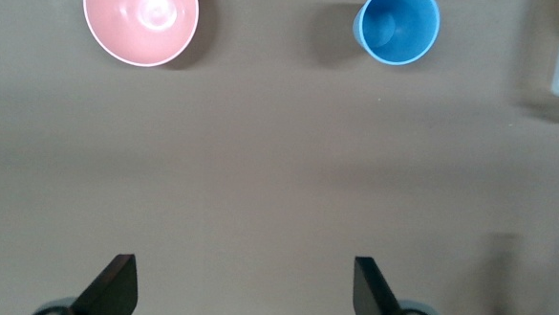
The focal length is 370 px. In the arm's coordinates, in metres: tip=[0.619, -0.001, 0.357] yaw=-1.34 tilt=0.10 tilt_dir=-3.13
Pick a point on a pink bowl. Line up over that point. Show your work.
Pink bowl: pixel (140, 3)
Where the gripper would land: (269, 118)
Gap right in the image: about -0.162 m
Gap up in the image: about 0.152 m
Image right, in the arm's axes = (cos(yaw), sin(yaw)) = (cos(-1.34), sin(-1.34)) = (0.229, -0.973)
Image up, in the arm's axes = (-sin(yaw), cos(yaw)) = (0.973, 0.229)
Move = gap right * image right + gap up * image up = -0.162 * (0.229, -0.973) + 0.152 * (0.973, 0.229) = (0.111, 0.192) m
Goal = tip + move = (0.619, -0.001) + (0.111, 0.192) = (0.730, 0.191) m
Length of the move = sqrt(0.111^2 + 0.192^2) = 0.222 m
Lined up before the move (within 0.02 m)? 0.222 >= 0.02, so no
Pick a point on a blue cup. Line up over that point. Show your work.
Blue cup: pixel (399, 23)
Where the gripper would land: (269, 118)
Gap right in the image: about 0.167 m
Gap up in the image: about 0.124 m
Image right, in the arm's axes = (cos(yaw), sin(yaw)) = (cos(-1.34), sin(-1.34)) = (0.229, -0.973)
Image up, in the arm's axes = (-sin(yaw), cos(yaw)) = (0.973, 0.229)
Move = gap right * image right + gap up * image up = 0.167 * (0.229, -0.973) + 0.124 * (0.973, 0.229) = (0.159, -0.134) m
Goal = tip + move = (0.619, -0.001) + (0.159, -0.134) = (0.778, -0.135) m
Length of the move = sqrt(0.159^2 + (-0.134)^2) = 0.208 m
Lined up before the move (within 0.02 m)? 0.208 >= 0.02, so no
